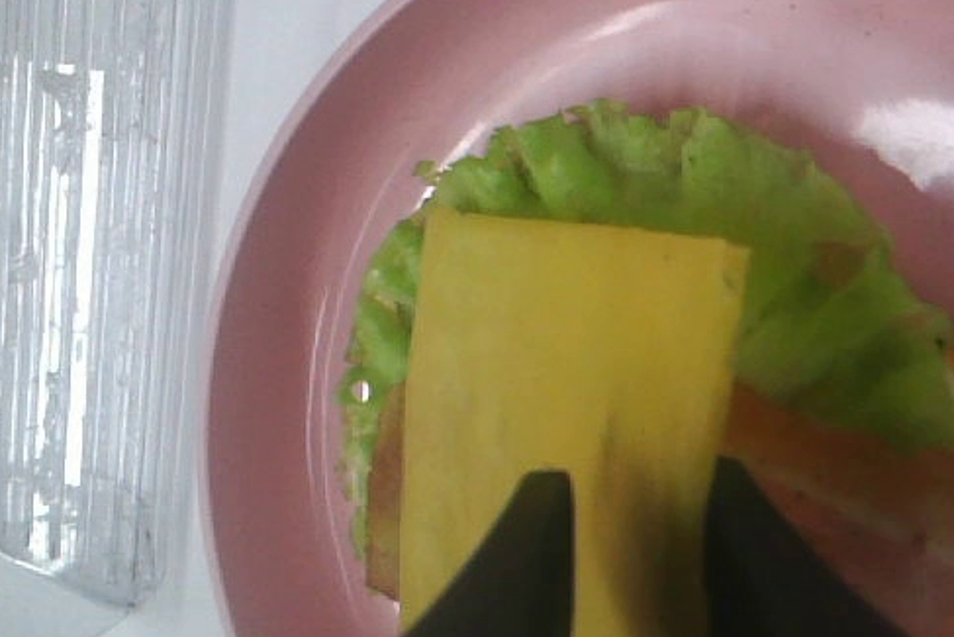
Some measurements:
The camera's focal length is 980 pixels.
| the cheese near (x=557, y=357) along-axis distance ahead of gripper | 2.1 centimetres |
